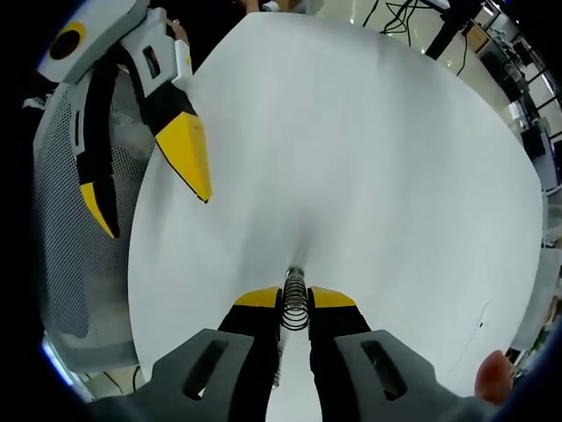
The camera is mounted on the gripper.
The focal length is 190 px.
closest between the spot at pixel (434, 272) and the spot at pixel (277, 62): spot at pixel (434, 272)
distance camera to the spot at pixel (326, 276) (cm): 15.8
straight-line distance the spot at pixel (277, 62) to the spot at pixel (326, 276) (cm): 25.4
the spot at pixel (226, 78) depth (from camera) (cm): 18.5
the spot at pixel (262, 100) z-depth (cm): 17.9
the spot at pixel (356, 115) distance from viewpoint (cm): 17.6
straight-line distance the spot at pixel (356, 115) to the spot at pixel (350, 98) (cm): 2.4
